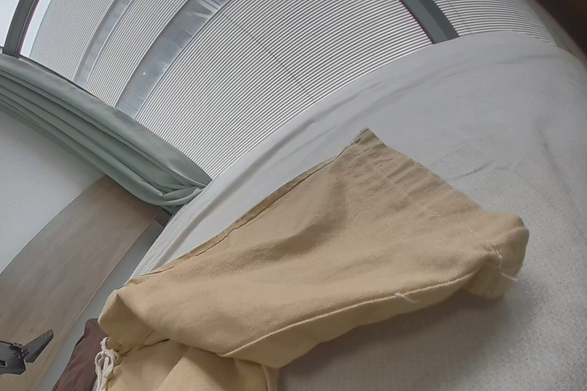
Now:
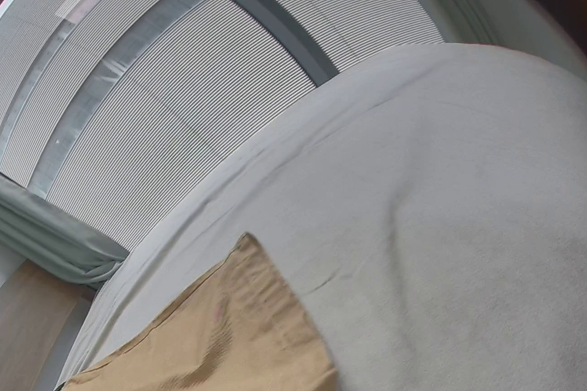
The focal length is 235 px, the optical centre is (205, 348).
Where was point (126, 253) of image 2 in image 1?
[209, 179]
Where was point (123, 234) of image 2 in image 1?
[208, 162]
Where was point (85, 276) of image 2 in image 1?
[162, 198]
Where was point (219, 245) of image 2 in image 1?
[328, 149]
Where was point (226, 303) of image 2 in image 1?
[341, 187]
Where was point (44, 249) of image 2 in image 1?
[123, 166]
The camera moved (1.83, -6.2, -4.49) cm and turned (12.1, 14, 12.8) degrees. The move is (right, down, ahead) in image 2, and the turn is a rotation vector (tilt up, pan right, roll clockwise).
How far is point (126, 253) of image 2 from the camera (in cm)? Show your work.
In image 1: (209, 179)
Lens distortion: too large to triangulate
Depth ~ 124.4 cm
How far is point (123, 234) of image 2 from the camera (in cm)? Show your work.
In image 1: (208, 162)
Lens distortion: too large to triangulate
Depth ~ 117.9 cm
